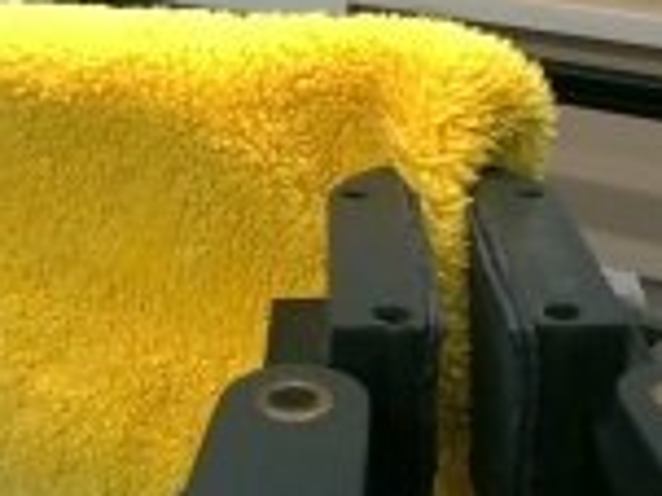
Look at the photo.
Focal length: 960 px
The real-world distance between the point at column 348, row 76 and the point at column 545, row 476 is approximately 4.5 centimeters.
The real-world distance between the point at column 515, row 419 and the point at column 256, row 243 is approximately 4.3 centimeters.
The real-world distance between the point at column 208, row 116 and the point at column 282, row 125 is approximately 0.9 centimeters.
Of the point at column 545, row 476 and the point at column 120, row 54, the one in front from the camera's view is the point at column 545, row 476.
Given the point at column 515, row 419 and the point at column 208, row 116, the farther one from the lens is the point at column 208, row 116.
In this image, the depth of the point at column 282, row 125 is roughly 10.1 centimeters.
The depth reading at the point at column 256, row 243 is 10.9 centimeters.
